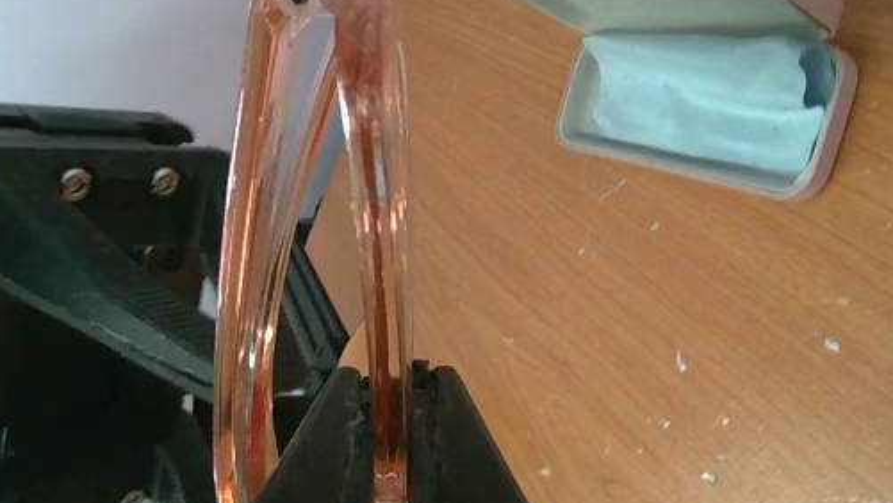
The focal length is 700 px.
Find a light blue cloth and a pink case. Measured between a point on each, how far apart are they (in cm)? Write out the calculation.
Light blue cloth: at (738, 100), depth ≈ 32.1 cm
Pink case: at (806, 8), depth ≈ 26.6 cm
Offset in the image plane ≈ 3.2 cm
Depth offset = 32.1 - 26.6 = 5.5 cm
Total distance = √(offset in the image plane² + depth offset²) = √(3.2² + 5.5²) = 6.4 cm
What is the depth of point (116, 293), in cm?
12.2
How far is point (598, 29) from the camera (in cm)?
39.8
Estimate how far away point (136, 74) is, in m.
0.715
